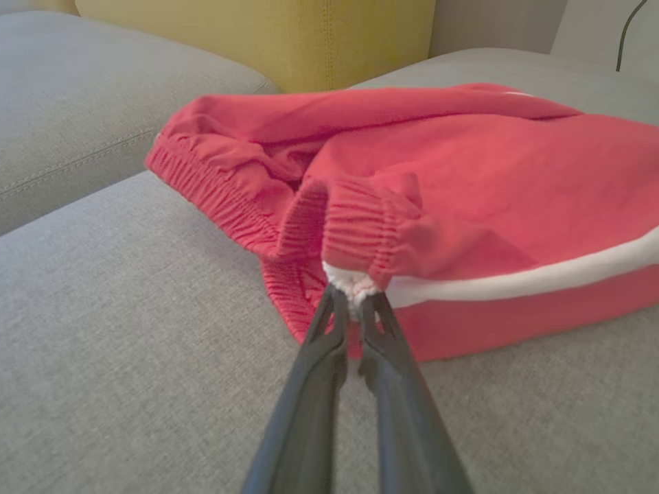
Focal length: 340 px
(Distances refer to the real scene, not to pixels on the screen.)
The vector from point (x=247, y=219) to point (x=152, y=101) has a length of 39 cm.
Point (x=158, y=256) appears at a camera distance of 18 cm.
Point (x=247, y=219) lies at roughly 15 cm from the camera.
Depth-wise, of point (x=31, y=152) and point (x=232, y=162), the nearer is point (x=232, y=162).
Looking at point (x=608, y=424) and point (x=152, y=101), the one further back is point (x=152, y=101).
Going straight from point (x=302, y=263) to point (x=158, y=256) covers 9 cm.
